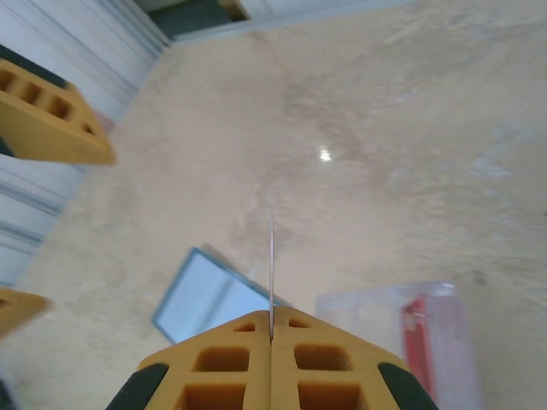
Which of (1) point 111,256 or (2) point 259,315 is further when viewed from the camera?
(1) point 111,256

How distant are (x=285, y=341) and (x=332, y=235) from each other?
0.276 m

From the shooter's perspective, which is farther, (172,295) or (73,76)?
(73,76)

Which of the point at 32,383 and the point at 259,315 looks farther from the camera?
the point at 32,383

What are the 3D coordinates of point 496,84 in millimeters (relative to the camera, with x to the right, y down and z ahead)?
(216, -113, 320)

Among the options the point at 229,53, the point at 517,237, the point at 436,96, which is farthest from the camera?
the point at 229,53

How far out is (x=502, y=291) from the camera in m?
0.246

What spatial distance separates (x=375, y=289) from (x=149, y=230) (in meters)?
0.351

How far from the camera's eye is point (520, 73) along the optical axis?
0.313 meters

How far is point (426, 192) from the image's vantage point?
1.016ft

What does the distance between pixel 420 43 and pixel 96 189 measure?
2.006ft

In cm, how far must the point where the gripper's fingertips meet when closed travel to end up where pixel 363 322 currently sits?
22.0

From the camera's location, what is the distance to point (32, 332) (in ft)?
1.827

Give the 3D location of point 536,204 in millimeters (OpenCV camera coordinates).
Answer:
(206, 1, 259)

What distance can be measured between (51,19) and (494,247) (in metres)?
0.845

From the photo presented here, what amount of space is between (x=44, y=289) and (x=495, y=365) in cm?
67.3

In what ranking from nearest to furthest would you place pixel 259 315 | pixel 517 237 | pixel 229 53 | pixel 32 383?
pixel 259 315
pixel 517 237
pixel 32 383
pixel 229 53

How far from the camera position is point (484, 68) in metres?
0.334

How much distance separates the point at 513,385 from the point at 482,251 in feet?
0.306

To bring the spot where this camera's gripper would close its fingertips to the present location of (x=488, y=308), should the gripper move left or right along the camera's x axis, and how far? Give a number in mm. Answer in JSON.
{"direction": "right", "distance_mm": 159}

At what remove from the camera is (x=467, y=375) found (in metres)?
0.173

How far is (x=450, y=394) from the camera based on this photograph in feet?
0.561

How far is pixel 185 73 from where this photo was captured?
27.09 inches

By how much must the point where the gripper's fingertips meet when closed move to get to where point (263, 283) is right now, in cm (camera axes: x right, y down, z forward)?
(-0.9, 5.2, 26.6)

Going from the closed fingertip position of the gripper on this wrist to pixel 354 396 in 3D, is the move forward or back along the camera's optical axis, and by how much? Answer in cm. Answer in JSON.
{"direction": "back", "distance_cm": 3.4}

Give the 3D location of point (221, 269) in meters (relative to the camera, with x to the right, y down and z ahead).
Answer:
(-0.057, 0.076, 0.387)

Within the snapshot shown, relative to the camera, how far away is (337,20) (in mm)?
496
